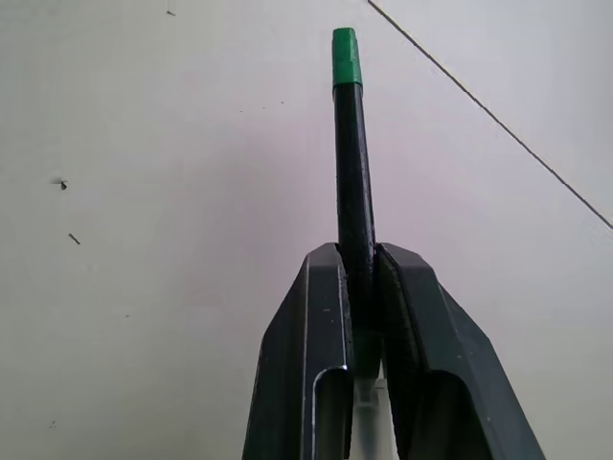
What's the distance to the marker seen at 352,172 from the camera position? A rough figure will do. Say it as you would aloud.

Four inches

What's the distance to the green cap seen at 343,58 from the camera position? A rough figure will do. Say it as you would aloud.

Four inches

What's the distance to the surface at 63,280 from the camera position? A rough figure will do. Say it as you would aloud.

Five inches

What's the distance to the surface at 411,292 from the camera position? A rough figure will do. Say it as you would aloud.

Three inches

